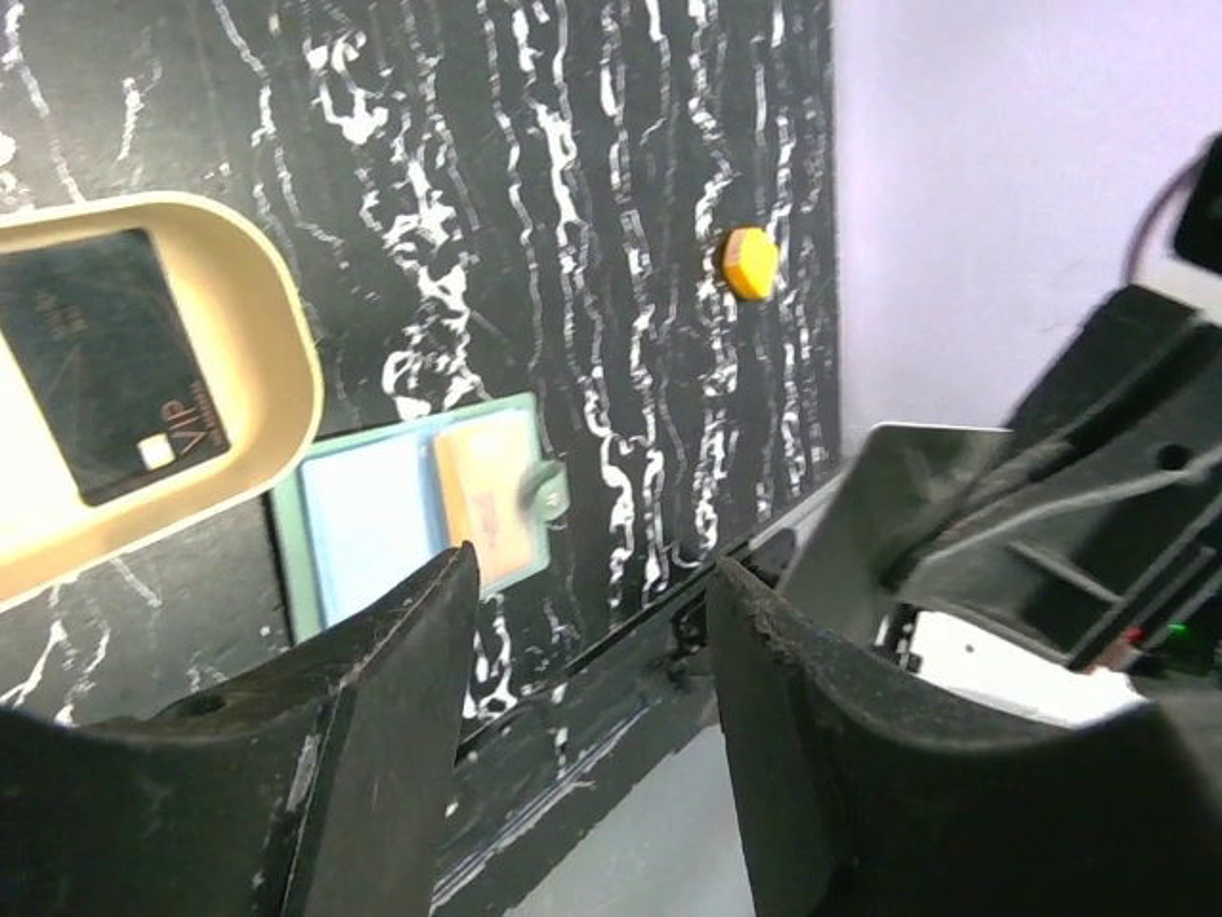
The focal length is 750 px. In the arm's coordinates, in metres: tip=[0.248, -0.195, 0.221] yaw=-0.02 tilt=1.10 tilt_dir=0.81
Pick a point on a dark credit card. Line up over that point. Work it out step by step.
Dark credit card: pixel (90, 323)
Going straight down, the gripper lands at: (157, 465)
Error right in the picture ≈ -0.017 m
Error up in the picture ≈ 0.051 m
Picture right, in the arm's axes = (cos(yaw), sin(yaw)) = (cos(-0.02), sin(-0.02)) = (1.000, -0.020)
Picture up, in the arm's axes = (-sin(yaw), cos(yaw)) = (0.020, 1.000)
Move = error right * picture right + error up * picture up = -0.017 * (1.000, -0.020) + 0.051 * (0.020, 1.000) = (-0.016, 0.051) m
New position = tip + move = (0.248, -0.195) + (-0.016, 0.051) = (0.232, -0.144) m
Length of the move = sqrt((-0.016)^2 + 0.051^2) = 0.053 m
Lined up before moving (within 0.02 m)? 0.053 >= 0.02, so no
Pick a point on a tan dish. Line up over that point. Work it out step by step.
Tan dish: pixel (226, 277)
Going straight down, the gripper lands at: (157, 465)
Error right in the picture ≈ 0.023 m
Error up in the picture ≈ 0.067 m
Picture right, in the arm's axes = (cos(yaw), sin(yaw)) = (cos(-0.02), sin(-0.02)) = (1.000, -0.020)
Picture up, in the arm's axes = (-sin(yaw), cos(yaw)) = (0.020, 1.000)
Move = error right * picture right + error up * picture up = 0.023 * (1.000, -0.020) + 0.067 * (0.020, 1.000) = (0.024, 0.067) m
New position = tip + move = (0.248, -0.195) + (0.024, 0.067) = (0.272, -0.128) m
Length of the move = sqrt(0.024^2 + 0.067^2) = 0.071 m
Lined up before moving (within 0.02 m)? 0.071 >= 0.02, so no
